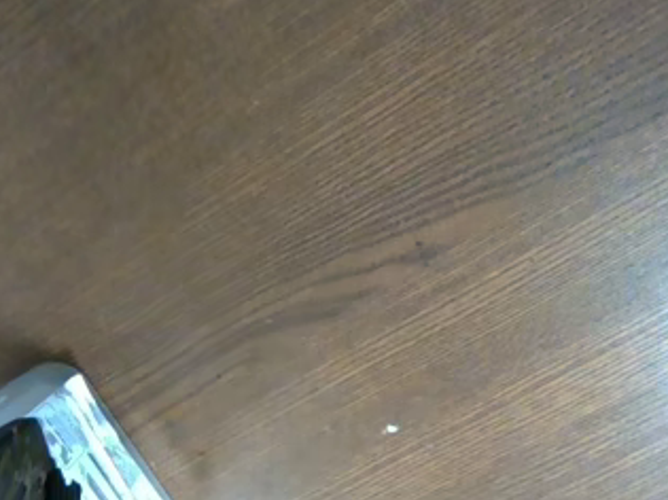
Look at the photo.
Please report the distance between the lens and the spot at pixel (x=365, y=312). Roughly is fine.
Answer:
That's 31 cm.
how far away is the spot at pixel (x=215, y=204) from the camera in this shot
Roughly is fine.
Answer:
The depth is 31 cm.
Checking: how far is the spot at pixel (x=121, y=424) from the spot at pixel (x=58, y=138)? Roughly is fine.
Answer:
Best guess: 14 cm.
What distance separates the spot at pixel (x=58, y=138) from the camera? Roughly is fine.
Answer:
Estimated at 31 cm.
Tell me how far into the scene the spot at pixel (x=94, y=134) sits, measured from the camera. Roughly is fine.
Answer:
That's 31 cm.
I'd like to know which is nearer the camera: the spot at pixel (x=546, y=94) or the spot at pixel (x=121, y=424).
Answer:
That's the spot at pixel (x=546, y=94).
The spot at pixel (x=499, y=210): less than 60 cm from camera?
Answer:
yep
